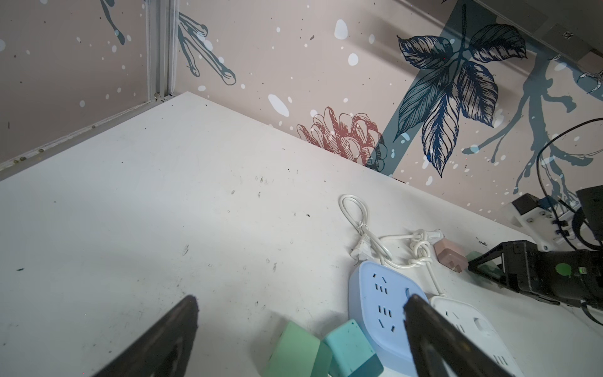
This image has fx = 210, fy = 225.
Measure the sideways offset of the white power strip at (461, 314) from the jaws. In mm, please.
Right: 205mm.
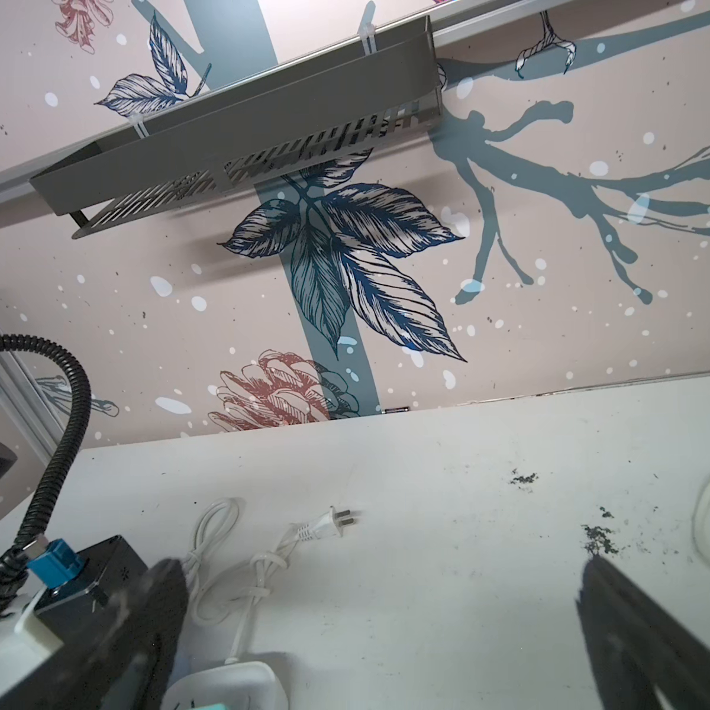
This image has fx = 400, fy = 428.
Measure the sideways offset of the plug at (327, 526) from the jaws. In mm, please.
Left: 57mm.
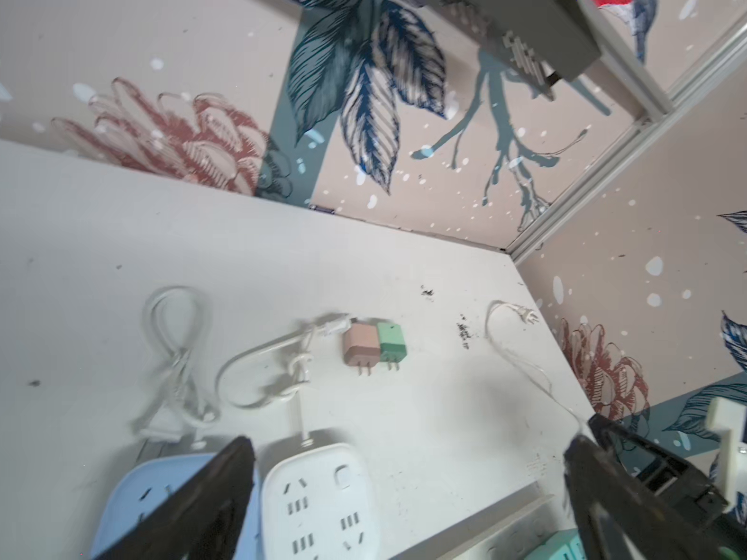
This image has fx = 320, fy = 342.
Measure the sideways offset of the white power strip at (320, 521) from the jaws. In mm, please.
Left: 72mm.
